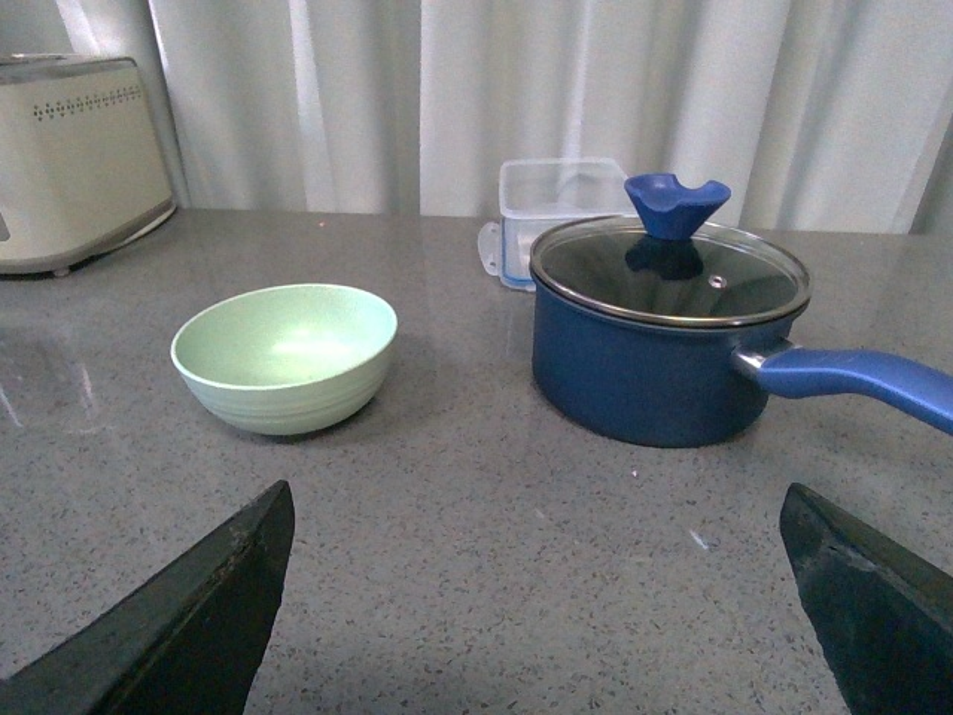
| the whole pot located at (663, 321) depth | 30.3 cm |
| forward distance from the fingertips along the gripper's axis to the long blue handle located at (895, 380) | 13.6 cm |
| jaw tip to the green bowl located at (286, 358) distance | 34.8 cm |
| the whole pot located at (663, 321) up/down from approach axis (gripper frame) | down: 6.3 cm |
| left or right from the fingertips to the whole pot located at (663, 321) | right |
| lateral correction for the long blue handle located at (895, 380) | right |
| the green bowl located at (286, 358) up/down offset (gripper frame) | down: 13.5 cm |
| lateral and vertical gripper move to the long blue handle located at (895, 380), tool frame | right: 16.8 cm and down: 6.0 cm |
